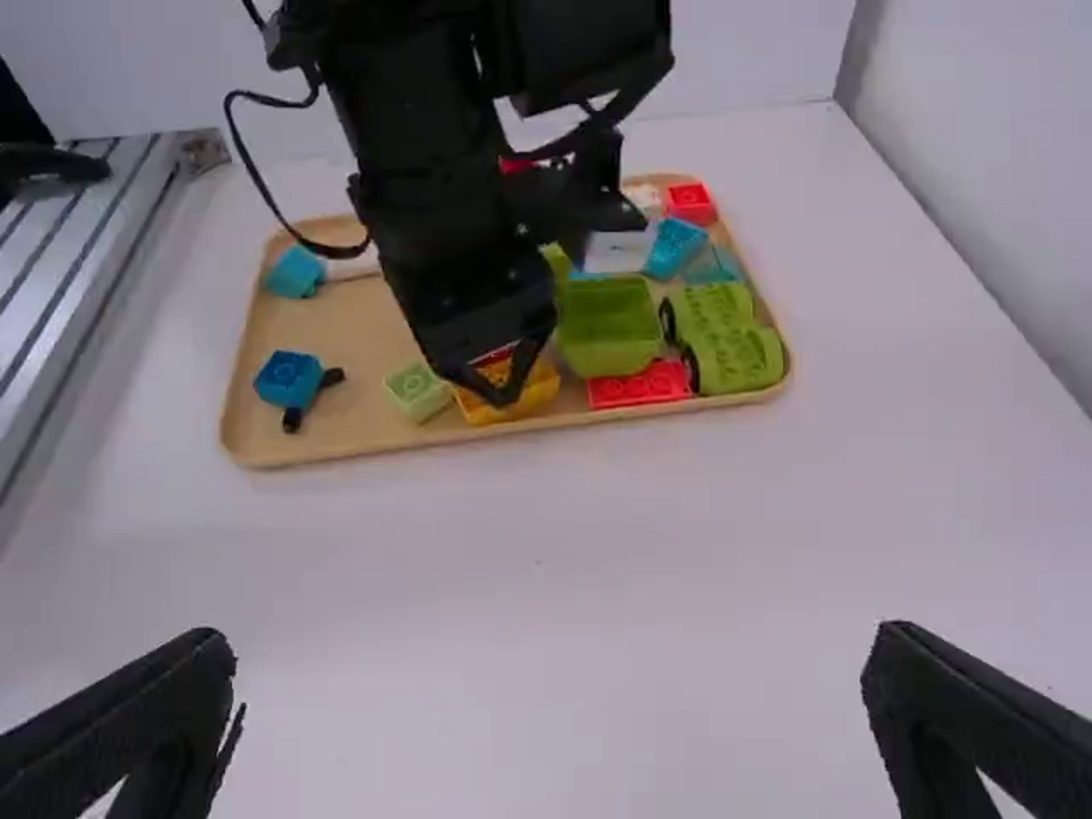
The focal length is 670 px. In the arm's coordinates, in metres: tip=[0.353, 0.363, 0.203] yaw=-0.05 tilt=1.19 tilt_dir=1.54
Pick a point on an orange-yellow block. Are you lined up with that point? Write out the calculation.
Orange-yellow block: pixel (514, 398)
Spot straight below the gripper: below the picture
Error right in the picture ≈ -0.028 m
Error up in the picture ≈ 0.219 m
Picture right, in the arm's axes = (cos(yaw), sin(yaw)) = (cos(-0.05), sin(-0.05)) = (0.999, -0.050)
Picture up, in the arm's axes = (-sin(yaw), cos(yaw)) = (0.050, 0.999)
Move = error right · picture right + error up · picture up = -0.028 · (0.999, -0.050) + 0.219 · (0.050, 0.999) = (-0.017, 0.220) m
Target = tip + move = (0.353, 0.363) + (-0.017, 0.220) = (0.336, 0.583) m
Distance to move = √((-0.017)² + 0.220²) = 0.221 m
Lined up (within 0.02 m)? 0.221 ≥ 0.02, so no
